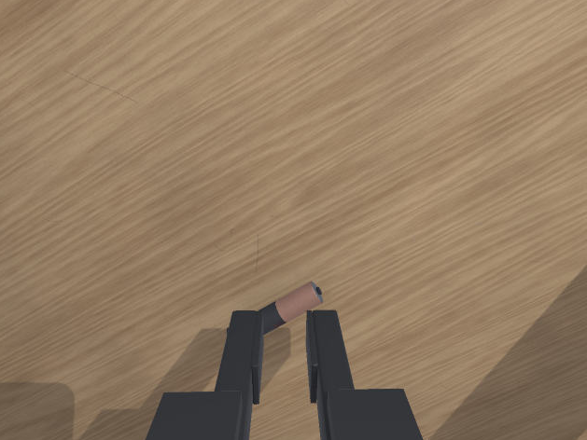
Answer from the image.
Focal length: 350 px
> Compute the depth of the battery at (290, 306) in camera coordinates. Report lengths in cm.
around 15 cm
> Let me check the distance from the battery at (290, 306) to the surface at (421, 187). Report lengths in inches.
around 3 in
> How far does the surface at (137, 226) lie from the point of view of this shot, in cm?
around 14 cm
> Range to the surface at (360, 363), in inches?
around 7 in
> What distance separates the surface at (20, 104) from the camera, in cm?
around 13 cm
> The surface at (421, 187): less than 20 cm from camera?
yep
